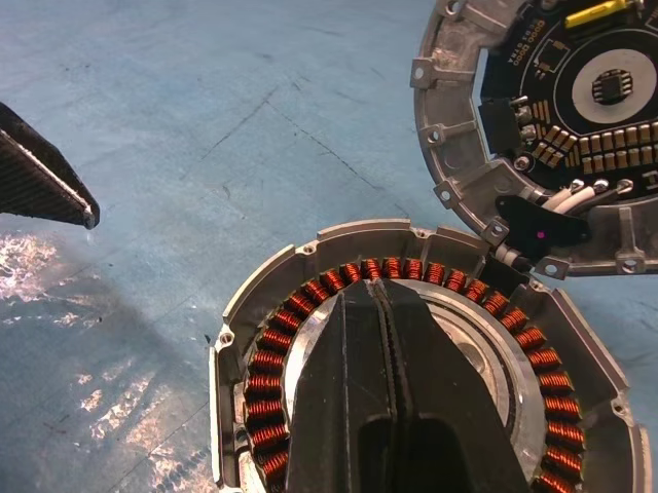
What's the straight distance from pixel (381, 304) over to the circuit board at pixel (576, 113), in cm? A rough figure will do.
7cm
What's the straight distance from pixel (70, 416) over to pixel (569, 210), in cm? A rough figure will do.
14cm
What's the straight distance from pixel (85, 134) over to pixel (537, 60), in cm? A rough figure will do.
19cm
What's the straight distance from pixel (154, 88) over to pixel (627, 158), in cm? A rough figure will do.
22cm
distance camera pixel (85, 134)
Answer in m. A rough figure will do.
0.19m
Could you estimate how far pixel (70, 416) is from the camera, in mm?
108mm
